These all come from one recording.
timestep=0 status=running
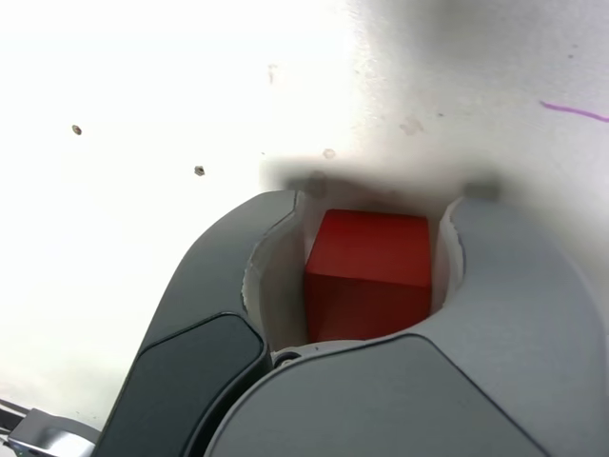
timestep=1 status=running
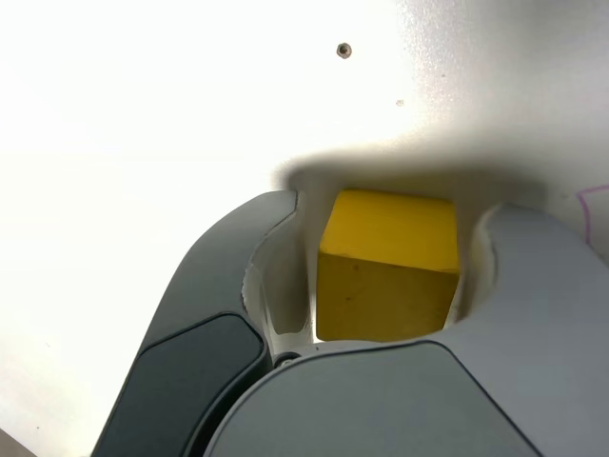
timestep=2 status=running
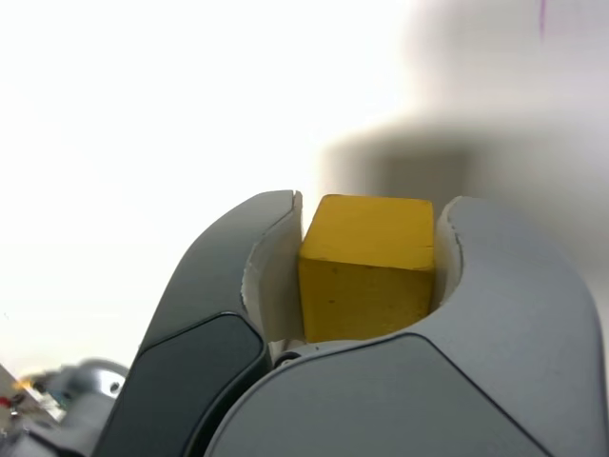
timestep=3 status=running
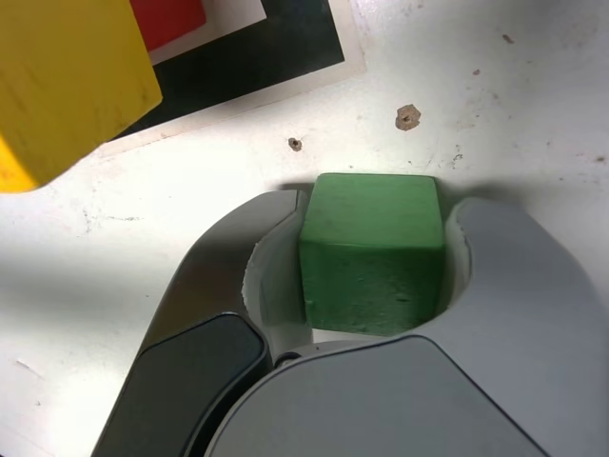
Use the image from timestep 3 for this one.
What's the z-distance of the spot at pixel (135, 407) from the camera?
Approx. 61mm.
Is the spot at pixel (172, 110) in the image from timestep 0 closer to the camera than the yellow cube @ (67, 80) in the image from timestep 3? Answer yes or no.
No.
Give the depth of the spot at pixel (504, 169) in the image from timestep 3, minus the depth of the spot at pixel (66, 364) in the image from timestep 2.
-299mm.
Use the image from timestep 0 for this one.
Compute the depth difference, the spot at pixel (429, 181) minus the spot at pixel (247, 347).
Approx. 63mm.
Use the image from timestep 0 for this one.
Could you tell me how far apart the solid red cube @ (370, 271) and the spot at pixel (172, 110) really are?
Approx. 95mm.
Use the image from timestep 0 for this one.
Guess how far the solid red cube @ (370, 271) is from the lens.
Approx. 112mm.
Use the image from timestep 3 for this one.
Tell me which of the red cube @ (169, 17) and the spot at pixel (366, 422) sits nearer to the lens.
The spot at pixel (366, 422).
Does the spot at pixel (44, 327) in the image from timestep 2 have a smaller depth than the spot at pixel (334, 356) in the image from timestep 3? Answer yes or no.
No.
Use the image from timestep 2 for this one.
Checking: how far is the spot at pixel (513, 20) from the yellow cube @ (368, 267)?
Approx. 142mm.
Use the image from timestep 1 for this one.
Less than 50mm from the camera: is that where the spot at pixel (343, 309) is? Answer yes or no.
No.
